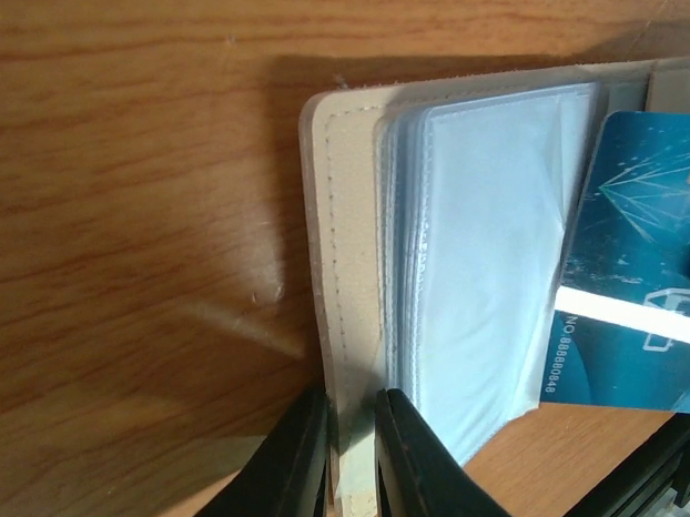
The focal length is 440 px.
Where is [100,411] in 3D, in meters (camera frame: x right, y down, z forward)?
(-0.040, 0.025, 0.070)

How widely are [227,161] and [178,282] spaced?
0.070 feet

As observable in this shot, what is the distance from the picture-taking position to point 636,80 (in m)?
0.11

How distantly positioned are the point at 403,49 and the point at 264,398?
0.07 meters

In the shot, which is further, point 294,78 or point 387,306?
point 387,306

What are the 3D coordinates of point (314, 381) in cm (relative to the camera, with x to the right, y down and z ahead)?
(-0.7, 2.7, 9.4)

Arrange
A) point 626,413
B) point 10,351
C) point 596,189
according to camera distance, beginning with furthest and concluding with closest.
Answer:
point 626,413, point 596,189, point 10,351

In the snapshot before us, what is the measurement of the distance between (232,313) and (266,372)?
0.052 ft

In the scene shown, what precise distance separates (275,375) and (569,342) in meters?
0.09

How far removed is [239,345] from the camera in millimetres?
81

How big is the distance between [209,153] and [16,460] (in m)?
0.06

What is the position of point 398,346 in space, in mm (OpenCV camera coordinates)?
(12, 19, 96)

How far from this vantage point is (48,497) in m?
0.07

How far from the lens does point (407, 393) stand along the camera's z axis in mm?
103

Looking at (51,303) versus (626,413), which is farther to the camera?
(626,413)

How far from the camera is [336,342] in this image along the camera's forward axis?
87 millimetres

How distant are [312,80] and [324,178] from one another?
0.053 ft

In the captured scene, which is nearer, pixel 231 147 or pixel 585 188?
pixel 231 147

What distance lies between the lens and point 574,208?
115 millimetres

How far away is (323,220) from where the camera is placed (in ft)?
0.25

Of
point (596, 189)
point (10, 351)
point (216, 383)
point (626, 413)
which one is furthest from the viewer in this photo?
point (626, 413)

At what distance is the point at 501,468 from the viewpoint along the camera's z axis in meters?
0.16

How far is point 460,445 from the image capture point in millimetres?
130
